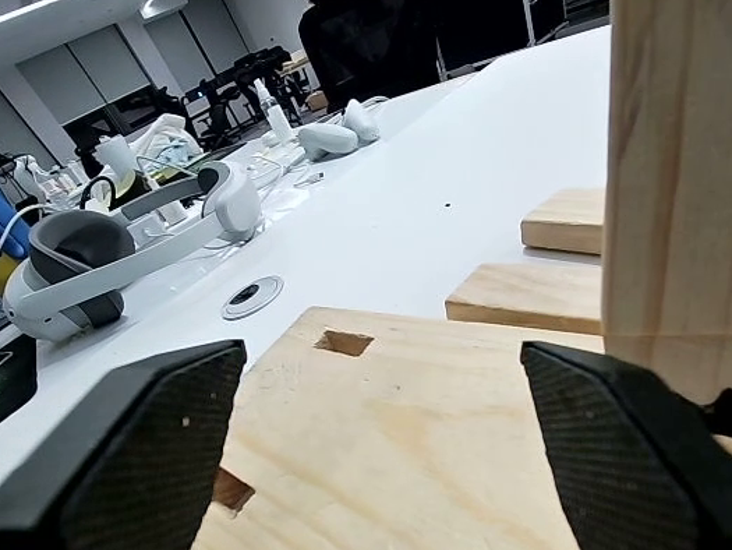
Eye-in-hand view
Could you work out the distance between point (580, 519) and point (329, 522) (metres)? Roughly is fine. 0.09
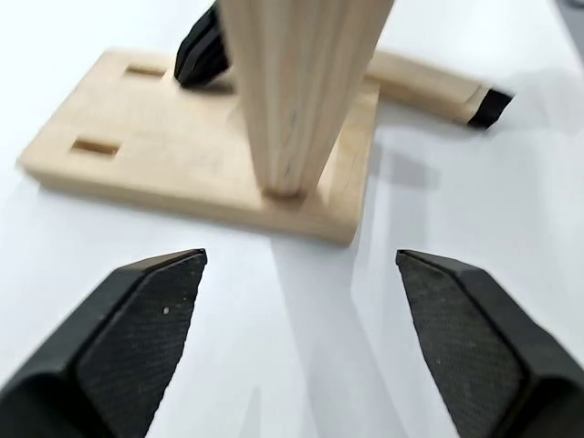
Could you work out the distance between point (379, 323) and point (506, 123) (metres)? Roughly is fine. 0.21
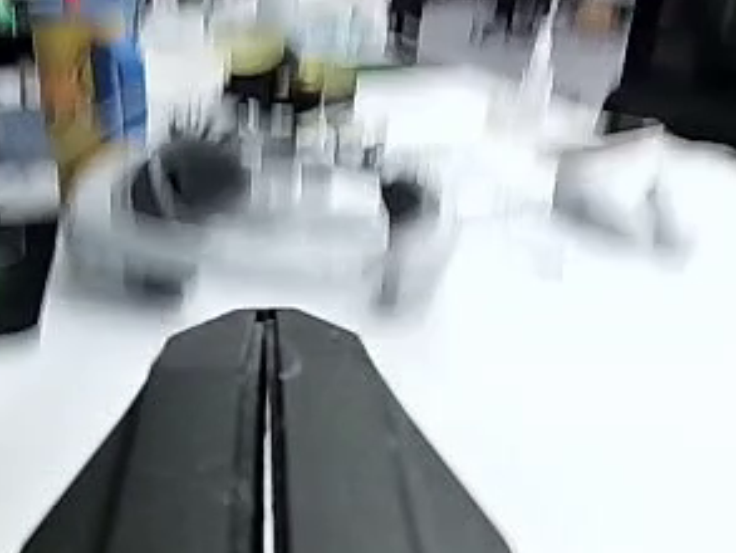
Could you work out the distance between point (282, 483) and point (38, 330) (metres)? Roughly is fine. 0.39
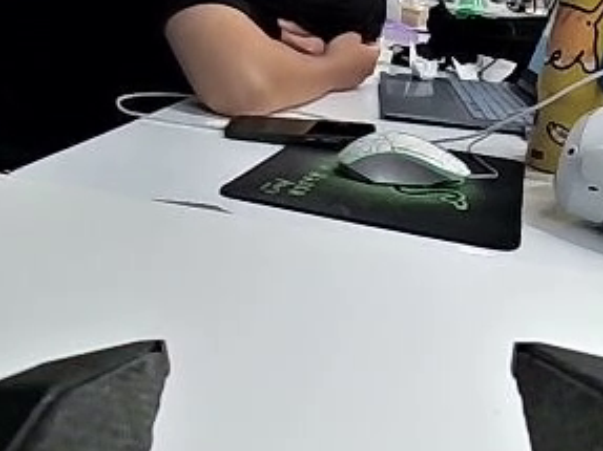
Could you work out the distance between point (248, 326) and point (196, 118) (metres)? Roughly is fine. 0.46
